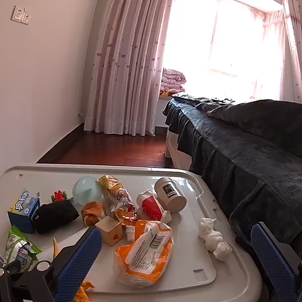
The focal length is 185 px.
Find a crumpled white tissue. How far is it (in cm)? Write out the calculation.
Position in the image: (214, 239)
Edge pixels: (204, 244), (222, 234)
Size in pixels = sqrt((222 - 204)**2 + (244 - 234)**2) = 21 px
Physical size ~ 3.5 cm
Distance = focal length * physical size / size in pixels = 185 * 3.5 / 21 = 30.8 cm
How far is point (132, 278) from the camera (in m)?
0.21
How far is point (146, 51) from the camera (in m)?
1.55
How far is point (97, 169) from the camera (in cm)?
49.2
